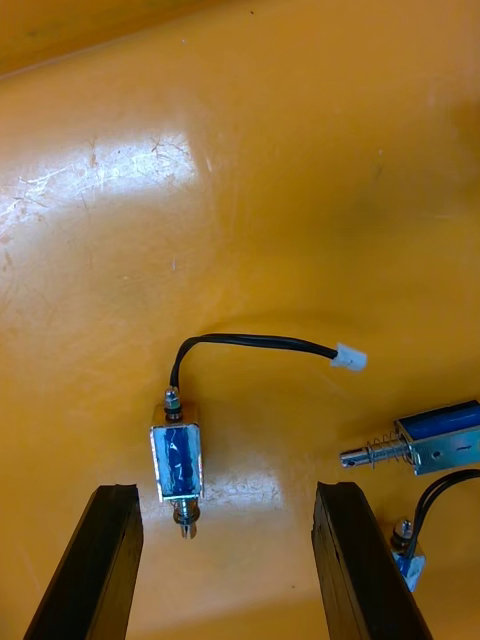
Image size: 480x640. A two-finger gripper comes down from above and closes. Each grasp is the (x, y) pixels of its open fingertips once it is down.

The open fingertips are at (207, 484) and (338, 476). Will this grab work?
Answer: No

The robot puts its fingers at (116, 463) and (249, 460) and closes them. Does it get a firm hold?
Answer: Yes

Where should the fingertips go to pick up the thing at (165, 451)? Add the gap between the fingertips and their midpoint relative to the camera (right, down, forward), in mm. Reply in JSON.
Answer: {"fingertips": [[131, 465], [237, 456]], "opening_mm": 39, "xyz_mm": [-17, 54, 142]}

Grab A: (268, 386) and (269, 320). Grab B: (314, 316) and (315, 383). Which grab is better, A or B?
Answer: B

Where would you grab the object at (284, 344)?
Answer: [[302, 390], [322, 305]]

